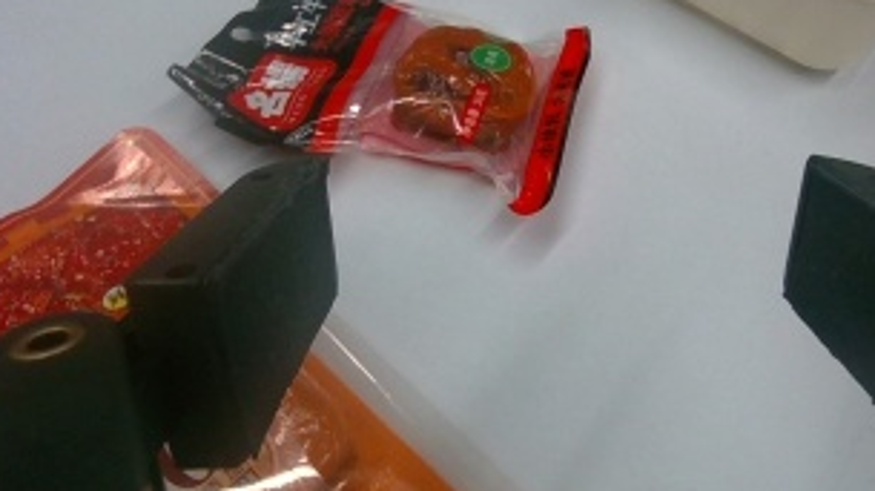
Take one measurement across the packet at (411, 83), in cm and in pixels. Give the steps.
Physical size ≈ 15.3 cm
Endpoints: (218, 32), (567, 125)
Apparent size = √((567 - 218)² + (125 - 32)²) = 361 px
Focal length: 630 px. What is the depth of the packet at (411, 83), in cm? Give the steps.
Depth = focal length · physical size / apparent size = 630 · 15.3 / 361 = 26.7 cm
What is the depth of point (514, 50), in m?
0.27
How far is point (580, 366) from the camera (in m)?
0.21
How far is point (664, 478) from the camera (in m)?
0.20
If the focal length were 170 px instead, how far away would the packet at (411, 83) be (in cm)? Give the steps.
Depth = focal length · physical size / apparent size = 170 · 15.3 / 361 = 7.2 cm
